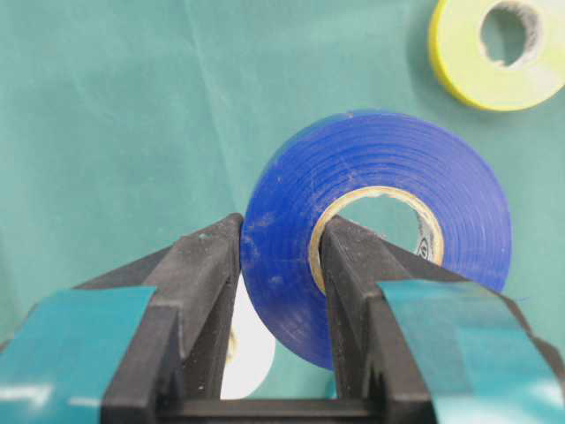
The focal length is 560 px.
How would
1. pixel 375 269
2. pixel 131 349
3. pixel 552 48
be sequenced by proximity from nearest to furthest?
pixel 131 349, pixel 375 269, pixel 552 48

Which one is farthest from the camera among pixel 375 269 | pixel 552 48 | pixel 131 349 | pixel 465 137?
pixel 465 137

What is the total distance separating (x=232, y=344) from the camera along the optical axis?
0.31 m

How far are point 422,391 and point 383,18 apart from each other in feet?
0.87

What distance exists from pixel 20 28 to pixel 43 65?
2.2cm

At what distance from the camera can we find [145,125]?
0.31 metres

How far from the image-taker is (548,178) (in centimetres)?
31.2

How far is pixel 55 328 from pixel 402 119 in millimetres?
91

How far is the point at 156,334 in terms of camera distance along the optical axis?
0.08 metres

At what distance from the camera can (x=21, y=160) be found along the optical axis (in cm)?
30.9

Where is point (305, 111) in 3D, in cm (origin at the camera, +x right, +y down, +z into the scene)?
(1.7, -5.2, 30.6)

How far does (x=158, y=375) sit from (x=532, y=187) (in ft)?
0.95

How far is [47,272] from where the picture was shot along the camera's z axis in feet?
1.05

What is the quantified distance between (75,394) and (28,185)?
0.886 ft

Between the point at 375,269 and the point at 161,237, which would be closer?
the point at 375,269

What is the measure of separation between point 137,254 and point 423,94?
0.598ft

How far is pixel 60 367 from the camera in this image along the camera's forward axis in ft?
0.24

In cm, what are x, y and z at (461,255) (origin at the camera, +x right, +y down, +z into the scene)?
(4.8, 1.2, 14.2)

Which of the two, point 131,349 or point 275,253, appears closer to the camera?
point 131,349

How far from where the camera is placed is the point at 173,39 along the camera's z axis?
0.30 m

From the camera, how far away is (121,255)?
1.045 ft

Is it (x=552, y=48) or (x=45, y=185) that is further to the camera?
(x=45, y=185)

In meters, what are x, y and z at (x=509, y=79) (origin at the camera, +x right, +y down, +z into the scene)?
(0.121, -0.066, 0.287)
